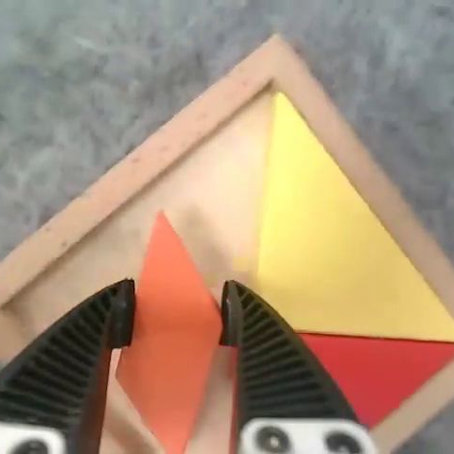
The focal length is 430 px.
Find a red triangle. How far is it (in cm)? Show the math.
Location: (386, 374)
Edge pixels: (374, 427), (380, 338)
Apparent span = √((380 − 374)² + (427 − 338)²) = 89 px
Actual span ≈ 2.8 cm
Distance from the camera = focal length × actual span ÷ apparent span = 430 × 2.8 ÷ 89 = 13.5 cm
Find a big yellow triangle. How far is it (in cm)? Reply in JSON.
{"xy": [333, 254], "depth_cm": 13.1}
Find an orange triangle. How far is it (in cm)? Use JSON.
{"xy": [178, 364], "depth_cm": 12.0}
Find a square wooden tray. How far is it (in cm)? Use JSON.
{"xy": [105, 184], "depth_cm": 12.8}
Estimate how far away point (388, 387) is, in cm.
13.3
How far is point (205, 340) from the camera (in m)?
0.118
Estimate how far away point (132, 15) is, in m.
0.130
